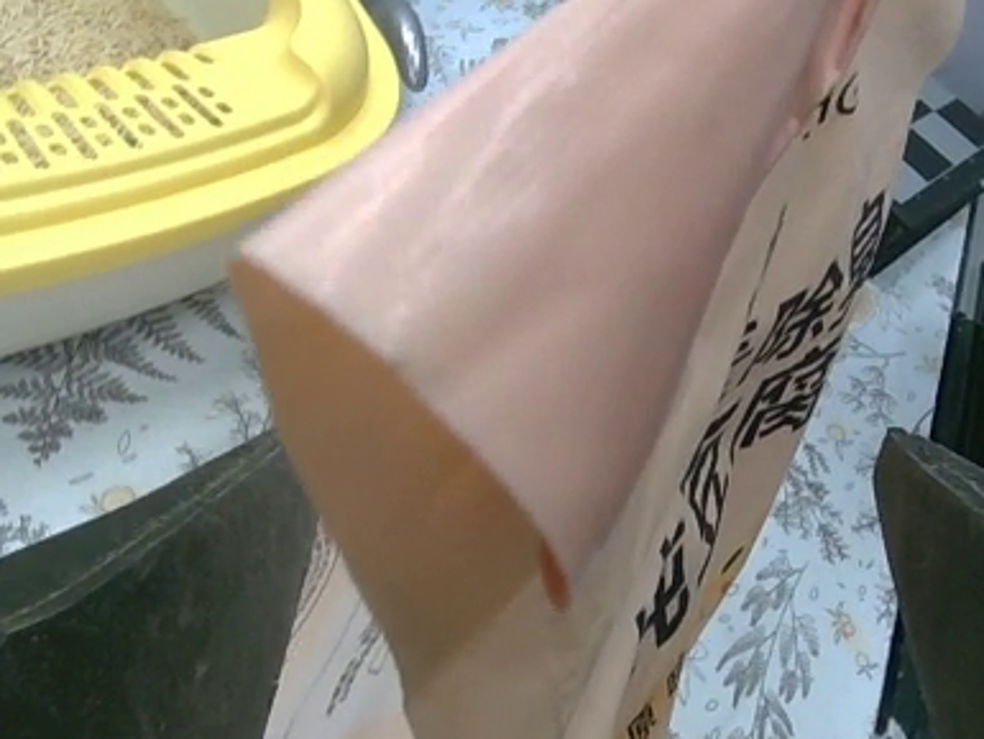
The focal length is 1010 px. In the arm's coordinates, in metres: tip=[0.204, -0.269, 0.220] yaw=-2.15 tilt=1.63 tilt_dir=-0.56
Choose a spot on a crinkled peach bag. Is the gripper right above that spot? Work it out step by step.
Crinkled peach bag: at (553, 323)
Where the gripper would land: (599, 452)
Offset right in the image ≈ -0.029 m
Offset up in the image ≈ -0.050 m (as if seen from straight overhead; perspective puts the point's pixel above the landing spot)
Image right, in the arm's axes = (cos(yaw), sin(yaw)) = (cos(-2.15), sin(-2.15)) = (-0.547, -0.837)
Image up, in the arm's axes = (-sin(yaw), cos(yaw)) = (0.837, -0.547)
Move = offset right × image right + offset up × image up = -0.029 × (-0.547, -0.837) + (-0.050) × (0.837, -0.547) = (-0.026, 0.052) m
Goal = tip + move = (0.204, -0.269) + (-0.026, 0.052) = (0.178, -0.217) m
Length of the move = √((-0.026)² + 0.052²) = 0.058 m
Lined up (within 0.02 m)? 0.058 ≥ 0.02, so no
